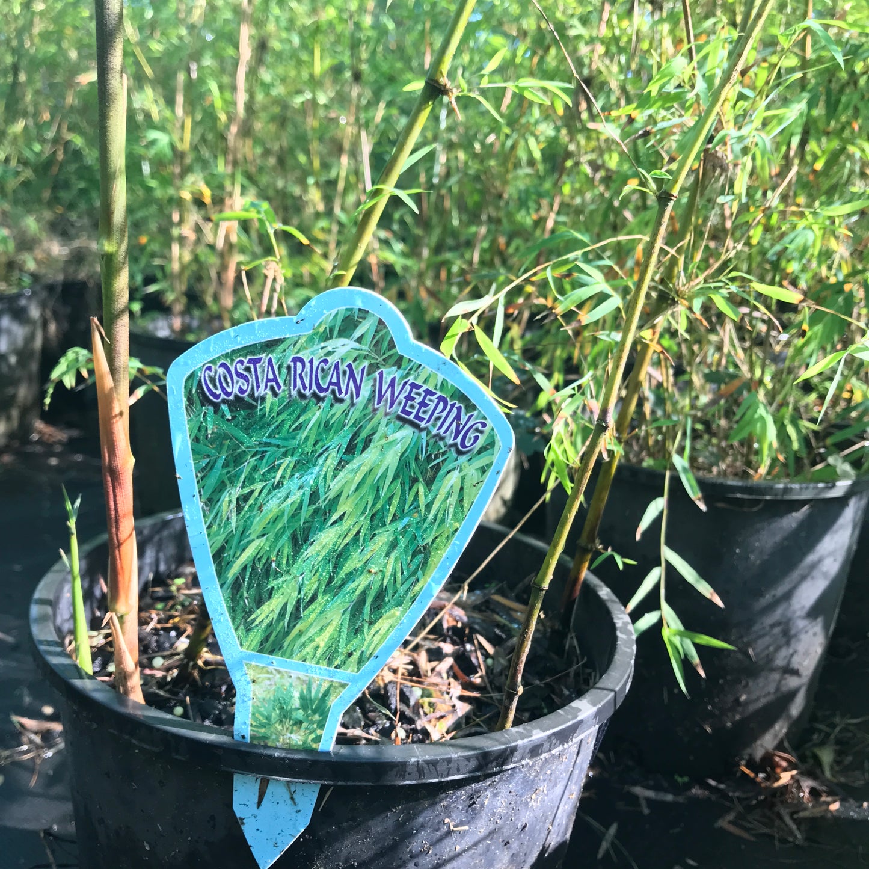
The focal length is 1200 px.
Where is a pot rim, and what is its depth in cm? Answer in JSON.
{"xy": [343, 754], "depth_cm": 55.4}
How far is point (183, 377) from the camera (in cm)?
58.8
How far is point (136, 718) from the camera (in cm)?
56.4
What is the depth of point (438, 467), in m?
0.569
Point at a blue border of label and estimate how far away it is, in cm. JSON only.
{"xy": [197, 519], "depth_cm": 59.4}
